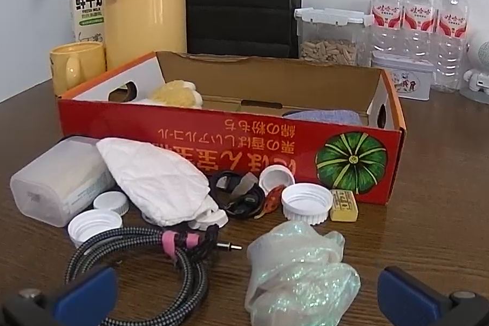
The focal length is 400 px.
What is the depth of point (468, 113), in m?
0.580
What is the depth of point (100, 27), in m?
0.697
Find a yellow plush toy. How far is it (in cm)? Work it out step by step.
Location: (176, 94)
Opposite edges: (152, 92), (201, 95)
Span in the image = sqrt((201 - 152)^2 + (95 - 92)^2) = 49 px
Actual span: about 5.3 cm
Depth = focal length * actual span / span in the image = 400 * 5.3 / 49 = 43.3 cm
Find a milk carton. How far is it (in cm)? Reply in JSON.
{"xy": [85, 1], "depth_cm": 66.1}
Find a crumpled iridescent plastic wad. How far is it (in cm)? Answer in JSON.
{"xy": [302, 284], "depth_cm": 19.9}
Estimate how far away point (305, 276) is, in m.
0.200
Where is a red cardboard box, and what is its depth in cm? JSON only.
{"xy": [194, 144], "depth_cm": 35.0}
